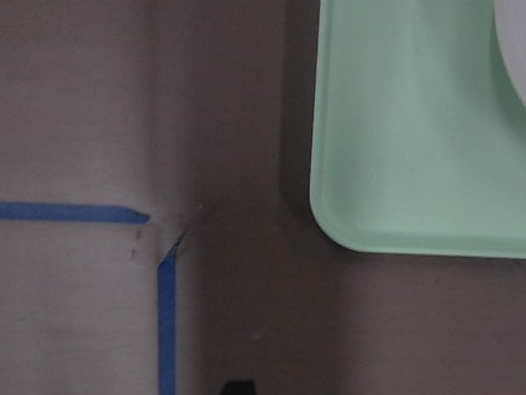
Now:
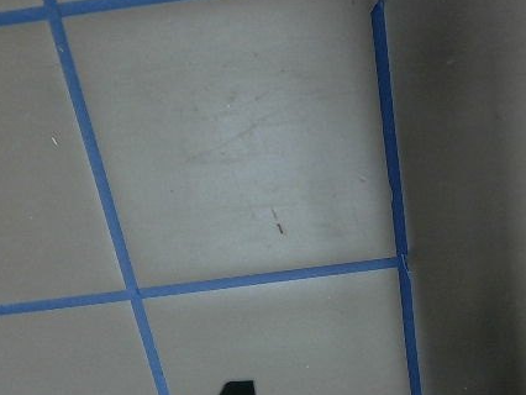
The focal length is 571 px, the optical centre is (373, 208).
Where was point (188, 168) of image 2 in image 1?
out of view
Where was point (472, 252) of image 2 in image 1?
out of view
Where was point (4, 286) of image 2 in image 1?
out of view
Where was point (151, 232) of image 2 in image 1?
out of view
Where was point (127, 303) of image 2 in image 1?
out of view
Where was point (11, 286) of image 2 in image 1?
out of view
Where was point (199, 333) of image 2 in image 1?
out of view
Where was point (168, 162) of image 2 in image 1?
out of view
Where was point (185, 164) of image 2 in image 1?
out of view
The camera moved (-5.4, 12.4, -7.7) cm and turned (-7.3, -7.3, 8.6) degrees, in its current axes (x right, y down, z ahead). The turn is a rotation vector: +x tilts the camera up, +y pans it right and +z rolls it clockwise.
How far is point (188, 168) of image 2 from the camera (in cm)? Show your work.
Match in image 1: out of view, so can't triangulate
Estimated depth ≈ 47.0 cm
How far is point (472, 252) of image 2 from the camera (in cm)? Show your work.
Match in image 1: out of view, so can't triangulate
Estimated depth ≈ 50.5 cm
